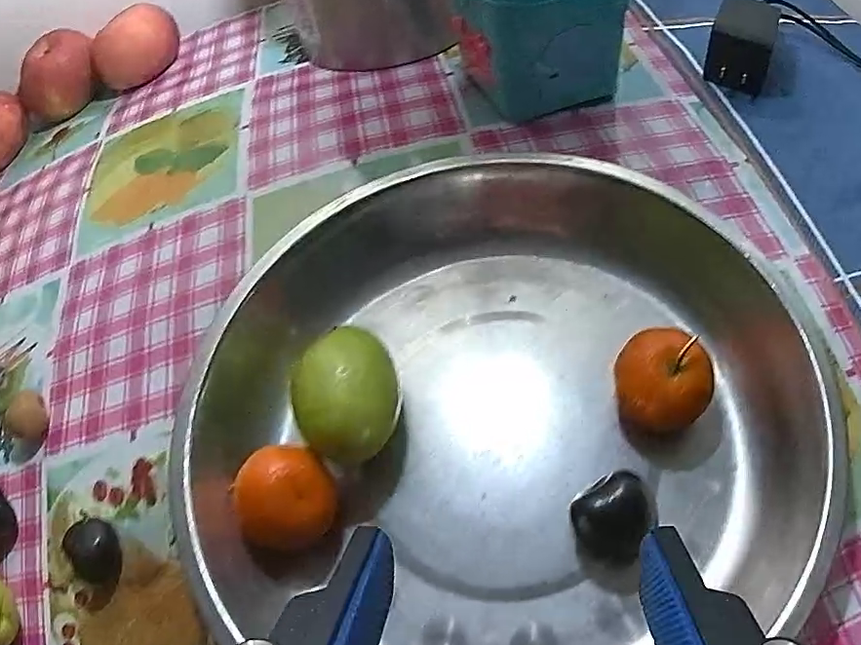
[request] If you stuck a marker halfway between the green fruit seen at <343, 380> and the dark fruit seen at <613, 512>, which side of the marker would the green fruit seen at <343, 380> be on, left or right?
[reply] left
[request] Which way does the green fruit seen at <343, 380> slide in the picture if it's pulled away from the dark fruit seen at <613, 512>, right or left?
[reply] left
